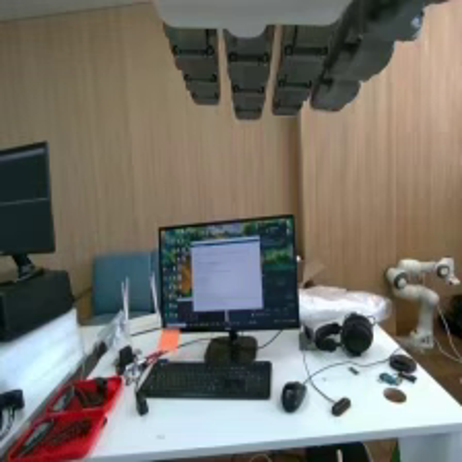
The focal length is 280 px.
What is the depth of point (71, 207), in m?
2.848
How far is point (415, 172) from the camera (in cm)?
268.9
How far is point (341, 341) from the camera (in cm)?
105.2
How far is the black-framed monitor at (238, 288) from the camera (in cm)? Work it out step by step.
True size ≈ 53.1 cm
Opposite edges: (162, 292), (296, 286)
Size in pixels = √((296 − 162)² + (292 − 286)²) = 134 px
Depth = focal length × true size / size in pixels = 280 × 53.1 / 134 = 111.0 cm
